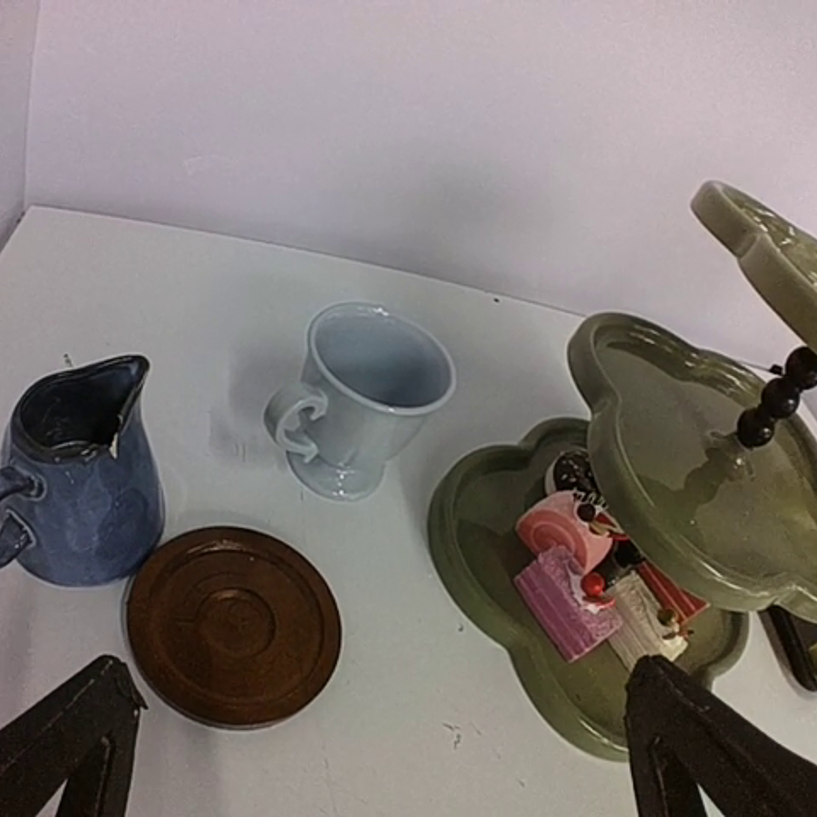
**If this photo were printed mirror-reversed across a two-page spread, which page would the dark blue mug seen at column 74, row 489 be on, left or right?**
right

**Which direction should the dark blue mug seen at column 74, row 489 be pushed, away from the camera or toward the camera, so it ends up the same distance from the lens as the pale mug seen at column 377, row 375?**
away from the camera

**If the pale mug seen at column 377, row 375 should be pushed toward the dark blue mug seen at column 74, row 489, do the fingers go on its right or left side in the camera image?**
right

